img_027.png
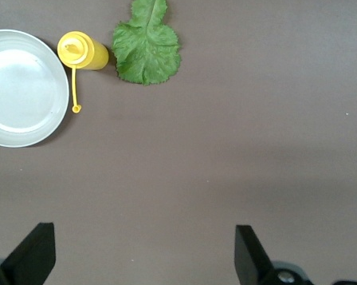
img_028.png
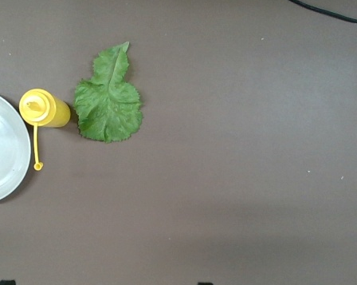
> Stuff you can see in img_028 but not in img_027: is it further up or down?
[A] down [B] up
B
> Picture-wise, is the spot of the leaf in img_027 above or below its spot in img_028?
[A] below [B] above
B
